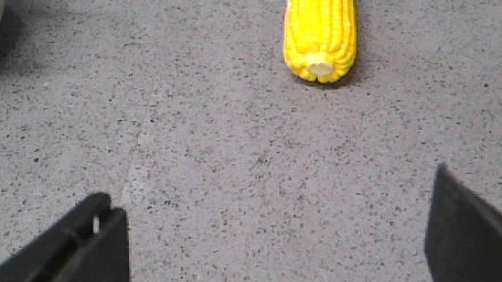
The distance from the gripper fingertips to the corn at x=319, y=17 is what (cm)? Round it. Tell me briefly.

Distance from the fingertips to the corn at x=319, y=17: 27 cm.

